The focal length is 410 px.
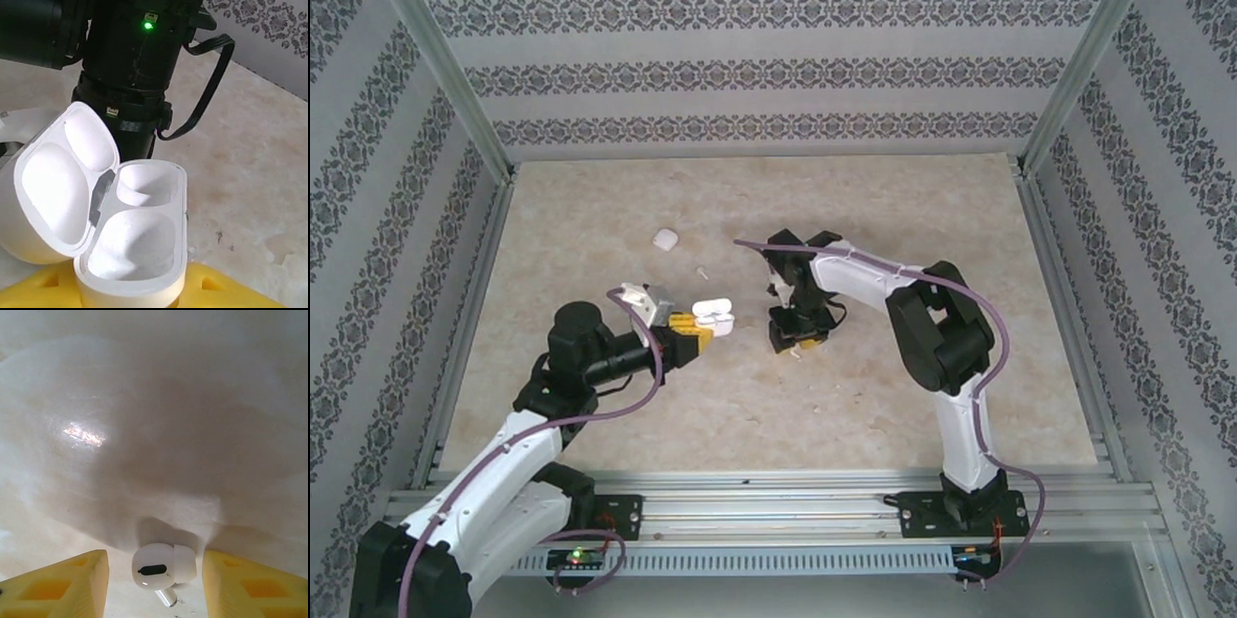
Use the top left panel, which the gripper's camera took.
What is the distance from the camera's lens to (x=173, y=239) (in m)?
0.085

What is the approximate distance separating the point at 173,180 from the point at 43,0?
144mm

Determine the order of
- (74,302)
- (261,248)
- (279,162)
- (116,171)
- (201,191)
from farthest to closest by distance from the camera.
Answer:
(279,162) > (201,191) > (261,248) > (116,171) > (74,302)

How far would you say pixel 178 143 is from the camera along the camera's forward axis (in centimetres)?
49.3

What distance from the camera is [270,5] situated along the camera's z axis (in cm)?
72.4

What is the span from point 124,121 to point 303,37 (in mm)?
580

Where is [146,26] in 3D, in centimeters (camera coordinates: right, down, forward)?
(-0.4, -6.9, 22.1)

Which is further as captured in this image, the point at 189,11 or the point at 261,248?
the point at 261,248

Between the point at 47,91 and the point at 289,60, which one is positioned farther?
the point at 289,60

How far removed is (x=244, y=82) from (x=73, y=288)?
2.088 ft

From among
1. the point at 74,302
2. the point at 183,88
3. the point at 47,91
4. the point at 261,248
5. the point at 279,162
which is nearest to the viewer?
the point at 74,302

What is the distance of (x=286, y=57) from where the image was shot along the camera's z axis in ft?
2.466

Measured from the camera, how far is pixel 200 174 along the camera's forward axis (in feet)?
1.519

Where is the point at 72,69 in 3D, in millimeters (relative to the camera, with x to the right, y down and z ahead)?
(-107, -111, 534)

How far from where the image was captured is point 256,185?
482 millimetres

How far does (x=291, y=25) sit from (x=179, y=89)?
278mm

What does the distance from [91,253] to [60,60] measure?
0.164m

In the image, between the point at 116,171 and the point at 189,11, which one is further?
the point at 189,11

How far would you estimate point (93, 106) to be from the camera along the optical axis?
0.246 meters

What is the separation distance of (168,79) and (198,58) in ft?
1.492

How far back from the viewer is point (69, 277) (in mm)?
79

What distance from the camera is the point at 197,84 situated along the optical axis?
2.019ft

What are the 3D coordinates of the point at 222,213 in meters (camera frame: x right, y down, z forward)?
(0.070, 0.060, 0.430)
